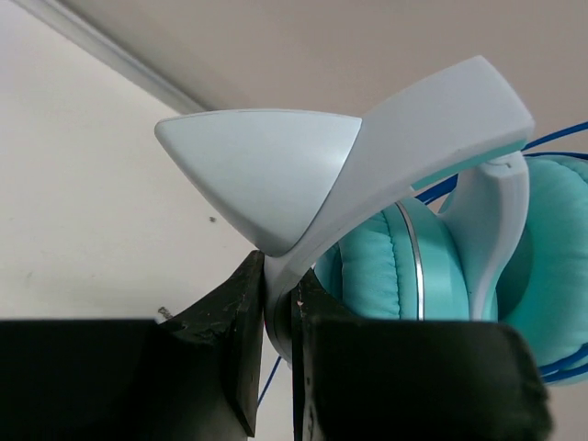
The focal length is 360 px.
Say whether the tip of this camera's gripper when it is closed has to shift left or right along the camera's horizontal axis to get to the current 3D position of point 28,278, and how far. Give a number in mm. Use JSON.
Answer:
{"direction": "left", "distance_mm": 296}

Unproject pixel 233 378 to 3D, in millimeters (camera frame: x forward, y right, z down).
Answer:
(71, -12, 31)

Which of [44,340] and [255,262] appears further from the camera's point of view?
[255,262]

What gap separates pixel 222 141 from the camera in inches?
3.53

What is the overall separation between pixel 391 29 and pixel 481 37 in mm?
108

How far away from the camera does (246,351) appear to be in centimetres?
9.0

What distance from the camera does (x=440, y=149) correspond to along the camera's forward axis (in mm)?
74

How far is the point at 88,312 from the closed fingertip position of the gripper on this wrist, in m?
0.395

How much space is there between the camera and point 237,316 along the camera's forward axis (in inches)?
3.29

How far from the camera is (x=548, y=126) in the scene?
530mm

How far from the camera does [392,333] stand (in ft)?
0.109

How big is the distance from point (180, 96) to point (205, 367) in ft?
2.059

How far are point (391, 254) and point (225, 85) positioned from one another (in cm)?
55.2

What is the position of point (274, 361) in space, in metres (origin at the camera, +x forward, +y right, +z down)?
(0.631, -0.035, 0.241)

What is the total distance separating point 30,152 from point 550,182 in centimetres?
51.7

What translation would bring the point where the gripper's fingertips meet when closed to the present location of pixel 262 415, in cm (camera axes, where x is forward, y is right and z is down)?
(44.1, -4.6, 29.9)

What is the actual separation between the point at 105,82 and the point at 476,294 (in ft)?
1.875

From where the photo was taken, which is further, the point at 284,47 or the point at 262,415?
the point at 262,415

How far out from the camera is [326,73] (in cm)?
52.4

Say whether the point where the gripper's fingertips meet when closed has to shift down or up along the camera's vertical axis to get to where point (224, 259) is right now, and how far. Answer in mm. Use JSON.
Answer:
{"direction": "down", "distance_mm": 43}

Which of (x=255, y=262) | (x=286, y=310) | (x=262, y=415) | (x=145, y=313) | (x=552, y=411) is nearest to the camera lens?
(x=552, y=411)

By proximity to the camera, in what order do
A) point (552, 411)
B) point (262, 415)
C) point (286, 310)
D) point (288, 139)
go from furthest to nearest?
1. point (262, 415)
2. point (286, 310)
3. point (288, 139)
4. point (552, 411)

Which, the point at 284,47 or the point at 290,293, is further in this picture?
the point at 284,47

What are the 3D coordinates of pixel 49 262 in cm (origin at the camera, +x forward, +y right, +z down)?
(42.3, -29.0, 4.6)

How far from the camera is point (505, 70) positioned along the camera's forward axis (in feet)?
1.528

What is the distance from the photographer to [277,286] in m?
0.103

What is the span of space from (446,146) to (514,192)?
2.4cm
